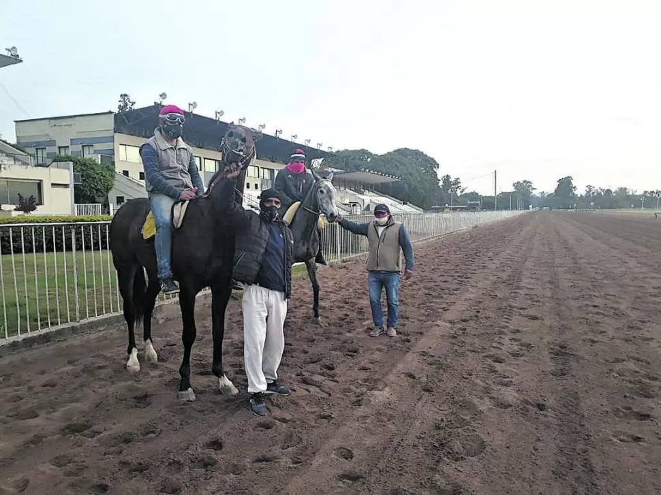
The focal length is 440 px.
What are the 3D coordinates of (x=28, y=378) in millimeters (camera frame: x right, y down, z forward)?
(-3059, 1331, 4504)

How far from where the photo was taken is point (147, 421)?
3.61 m

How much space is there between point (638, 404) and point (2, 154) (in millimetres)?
34067

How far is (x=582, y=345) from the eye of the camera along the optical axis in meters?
5.49

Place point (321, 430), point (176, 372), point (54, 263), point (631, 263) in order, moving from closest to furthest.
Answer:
point (321, 430) < point (176, 372) < point (54, 263) < point (631, 263)

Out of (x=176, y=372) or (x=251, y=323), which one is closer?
(x=251, y=323)

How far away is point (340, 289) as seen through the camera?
31.5ft

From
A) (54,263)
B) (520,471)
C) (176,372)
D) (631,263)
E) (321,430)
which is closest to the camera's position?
(520,471)

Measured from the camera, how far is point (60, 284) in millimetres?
8086

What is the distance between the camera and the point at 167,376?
15.1 ft

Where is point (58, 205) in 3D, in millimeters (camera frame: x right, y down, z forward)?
(-17734, -2708, 28984)

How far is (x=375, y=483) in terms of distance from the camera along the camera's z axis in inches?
108

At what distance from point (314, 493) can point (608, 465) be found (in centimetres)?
195

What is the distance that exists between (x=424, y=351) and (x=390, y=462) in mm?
2501

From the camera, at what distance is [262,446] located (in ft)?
10.5

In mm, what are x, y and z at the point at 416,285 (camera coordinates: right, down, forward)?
(1940, 866, 10094)

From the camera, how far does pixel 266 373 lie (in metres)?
3.97

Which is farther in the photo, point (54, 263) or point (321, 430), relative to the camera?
point (54, 263)

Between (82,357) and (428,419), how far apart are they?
4016 mm

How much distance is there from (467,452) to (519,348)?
2.70 m

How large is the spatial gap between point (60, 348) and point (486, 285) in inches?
318

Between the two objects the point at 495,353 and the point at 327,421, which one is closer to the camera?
the point at 327,421

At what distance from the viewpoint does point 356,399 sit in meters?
4.00
